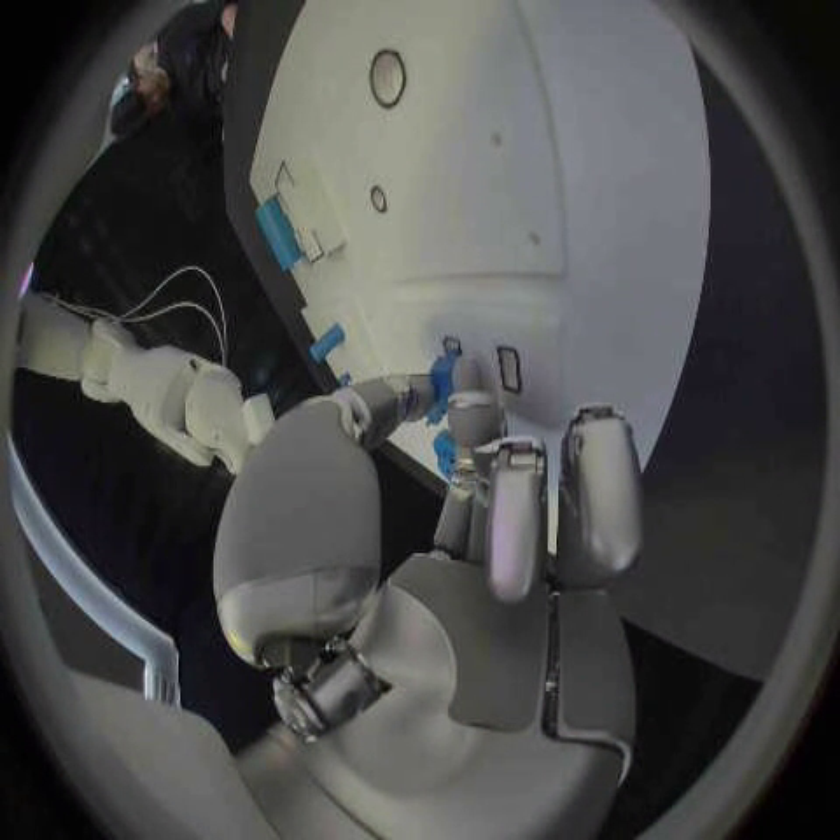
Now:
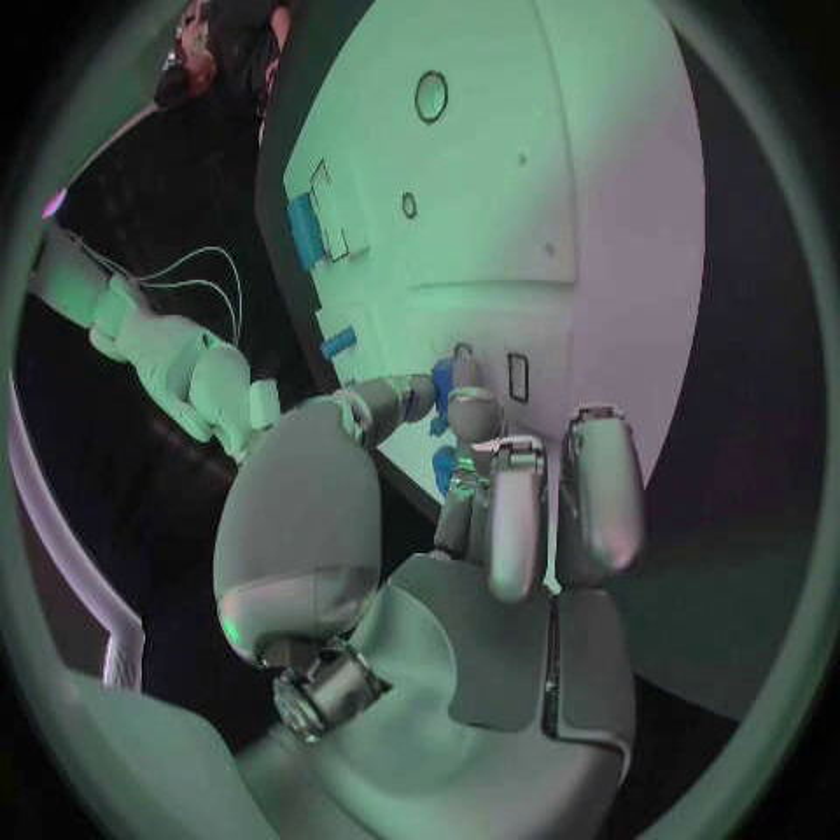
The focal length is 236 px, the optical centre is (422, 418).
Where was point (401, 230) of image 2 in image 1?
[374, 224]
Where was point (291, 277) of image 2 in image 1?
[273, 277]
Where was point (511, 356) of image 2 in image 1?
[501, 349]
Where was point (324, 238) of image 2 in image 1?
[298, 240]
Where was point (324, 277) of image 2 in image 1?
[305, 276]
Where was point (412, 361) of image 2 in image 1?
[403, 356]
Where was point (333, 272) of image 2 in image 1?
[313, 270]
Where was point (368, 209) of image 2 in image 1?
[338, 205]
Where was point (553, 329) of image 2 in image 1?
[544, 322]
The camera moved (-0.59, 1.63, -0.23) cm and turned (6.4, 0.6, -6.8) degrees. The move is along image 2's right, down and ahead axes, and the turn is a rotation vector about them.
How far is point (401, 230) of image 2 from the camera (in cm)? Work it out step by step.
Same point in image 1: (374, 224)
Lens distortion: too large to triangulate
Estimated depth ≈ 13.2 cm
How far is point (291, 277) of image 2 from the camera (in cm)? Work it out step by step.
Same point in image 1: (273, 277)
Lens distortion: too large to triangulate
Estimated depth ≈ 39.6 cm
